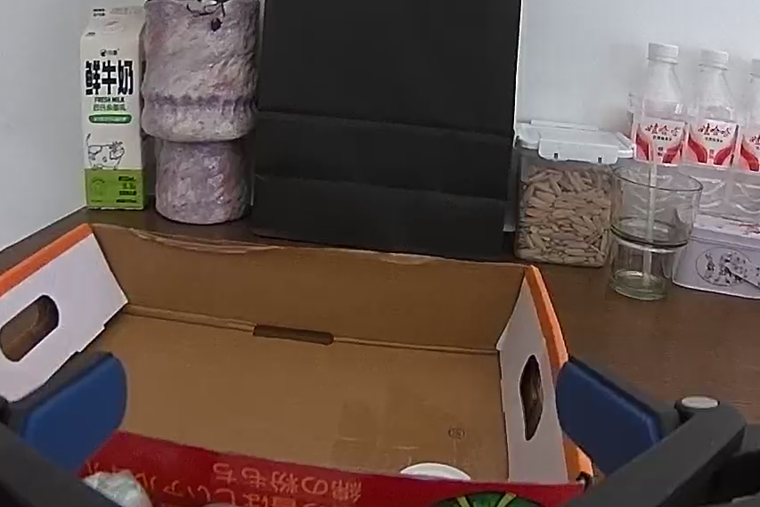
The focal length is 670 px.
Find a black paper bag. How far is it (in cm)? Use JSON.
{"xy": [384, 135], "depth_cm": 62.9}
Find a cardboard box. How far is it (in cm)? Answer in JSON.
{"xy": [111, 51], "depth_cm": 69.0}
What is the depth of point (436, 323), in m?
0.455
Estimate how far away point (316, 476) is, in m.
0.237
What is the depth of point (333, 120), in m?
0.637
